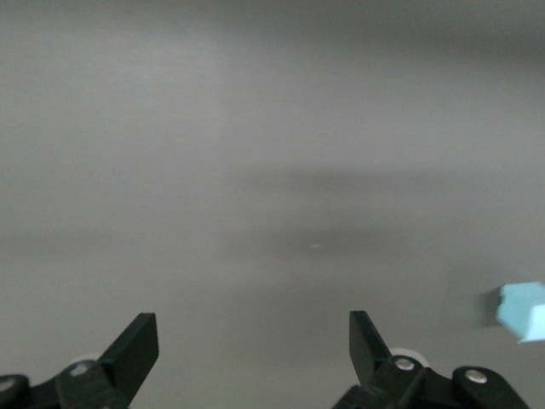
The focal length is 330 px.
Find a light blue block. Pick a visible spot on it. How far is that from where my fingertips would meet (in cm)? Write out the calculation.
Where the fingertips would meet: pixel (254, 333), depth: about 16.4 cm
Light blue block: pixel (521, 311), depth: about 49.9 cm
Ahead = object depth - fingertip depth = 49.9 - 16.4 = 33.5 cm
Right of the fingertips: about 38.6 cm
Down from the fingertips: about 9.5 cm
Total distance = sqrt(ahead^2 + right^2 + down^2) = sqrt(33.5^2 + 38.6^2 + 9.5^2) = 52.0 cm
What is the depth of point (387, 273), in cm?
50.6
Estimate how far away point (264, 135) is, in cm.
43.6
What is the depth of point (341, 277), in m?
0.502
